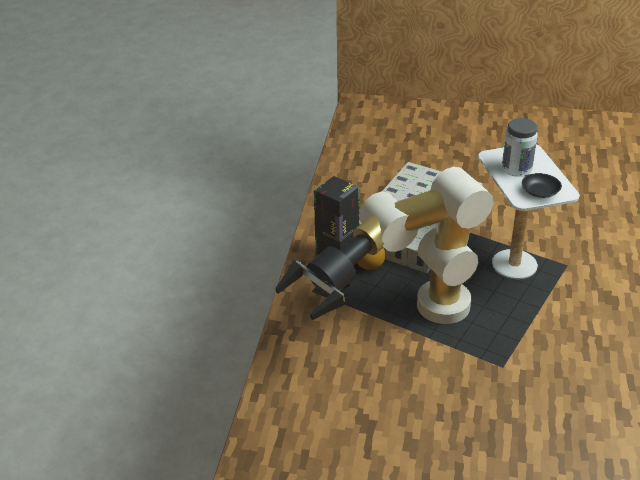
(1) i need the depth for the bowl at column 541, row 185
Use metres. Return JSON.
Solution: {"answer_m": 1.86}
(2) Guess how far the box at column 335, row 213 is from the lens. Use metres. Return JSON.
Solution: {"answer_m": 1.95}
(3) Okay, the spot at pixel column 101, row 301 versus the spot at pixel column 456, row 306: which one's closer to the camera? Return JSON.
Solution: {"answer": "spot at pixel column 456, row 306"}
(4) Give me the range from the camera to the jar at column 519, row 147. Use metres. Return JSON.
Solution: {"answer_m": 1.84}
